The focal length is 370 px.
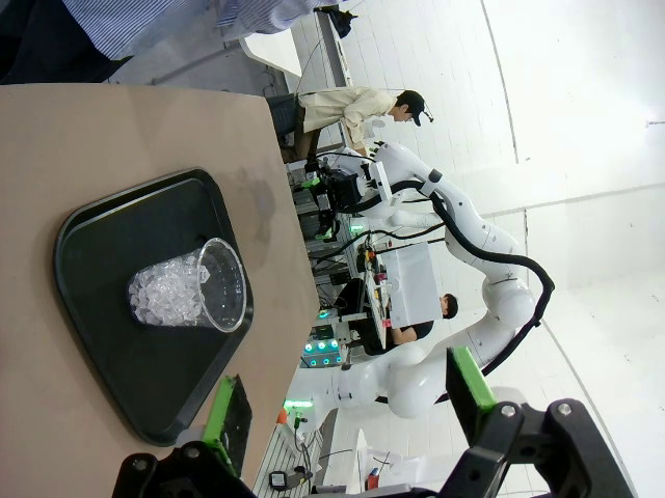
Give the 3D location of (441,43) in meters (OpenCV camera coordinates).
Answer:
(1.022, -2.328, 3.266)

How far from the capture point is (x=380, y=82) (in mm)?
3565

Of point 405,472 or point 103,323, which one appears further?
point 405,472

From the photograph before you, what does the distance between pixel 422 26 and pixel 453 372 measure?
408.7cm

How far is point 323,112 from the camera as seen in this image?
7.486 ft

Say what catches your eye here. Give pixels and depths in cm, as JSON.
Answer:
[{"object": "iced cup", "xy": [188, 295], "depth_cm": 32.4}]

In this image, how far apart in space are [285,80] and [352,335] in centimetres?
281.4

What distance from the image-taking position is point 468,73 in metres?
3.327

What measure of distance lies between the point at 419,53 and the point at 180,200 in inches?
147.14

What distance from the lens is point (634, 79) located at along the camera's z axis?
110.32 inches

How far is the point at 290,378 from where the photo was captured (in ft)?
2.503

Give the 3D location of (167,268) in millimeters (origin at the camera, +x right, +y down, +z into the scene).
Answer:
(-171, -2, 342)

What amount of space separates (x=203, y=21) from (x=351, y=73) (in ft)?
5.950

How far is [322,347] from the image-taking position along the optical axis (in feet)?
10.227

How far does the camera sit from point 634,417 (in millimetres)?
1992

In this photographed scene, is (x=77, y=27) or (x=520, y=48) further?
(x=520, y=48)

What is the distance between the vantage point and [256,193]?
0.731 meters

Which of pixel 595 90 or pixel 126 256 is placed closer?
pixel 126 256
